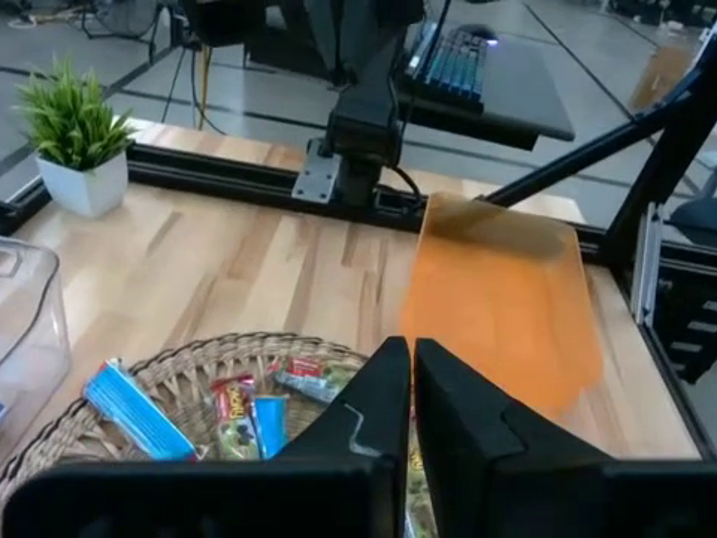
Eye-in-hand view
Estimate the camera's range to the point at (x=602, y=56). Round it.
421 cm
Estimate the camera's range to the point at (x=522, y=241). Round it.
63 cm
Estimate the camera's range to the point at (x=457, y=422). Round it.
7 cm
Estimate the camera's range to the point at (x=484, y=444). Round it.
6 cm
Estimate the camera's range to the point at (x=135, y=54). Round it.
324 cm
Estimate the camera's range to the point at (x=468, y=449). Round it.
6 cm
